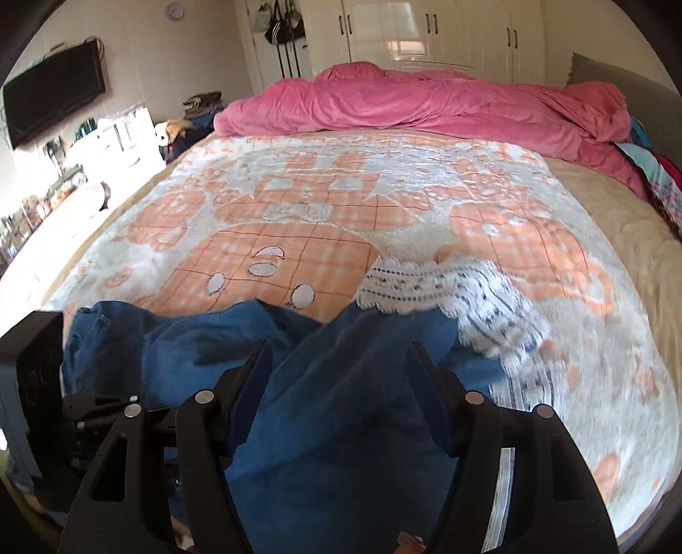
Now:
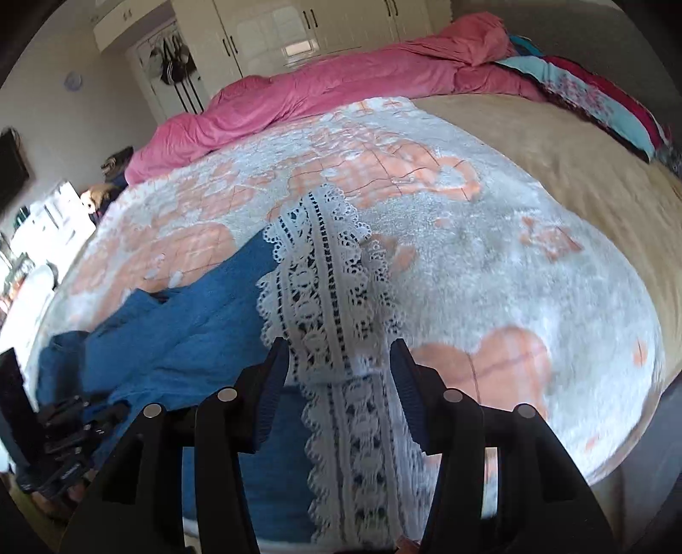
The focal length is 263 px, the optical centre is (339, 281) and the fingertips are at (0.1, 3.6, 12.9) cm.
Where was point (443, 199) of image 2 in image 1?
[590, 313]
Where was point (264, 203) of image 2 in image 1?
[425, 239]
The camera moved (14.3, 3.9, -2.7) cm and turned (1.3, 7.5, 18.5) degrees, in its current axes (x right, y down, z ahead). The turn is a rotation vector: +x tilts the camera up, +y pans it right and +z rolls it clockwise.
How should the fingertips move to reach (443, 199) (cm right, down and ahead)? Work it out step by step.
Same point in image 1: (590, 313)
Lens distortion: too large to triangulate
Depth ~ 24.3 cm
Right of the camera ~ 10.6 cm
Down from the camera ~ -8.3 cm
From the fingertips = (right, down, depth) - fingertips = (10.6, -8.3, 24.3) - (0.1, 3.6, 12.9) = (10.5, -11.9, 11.4) cm
Would closing now pinch that exact spot? no
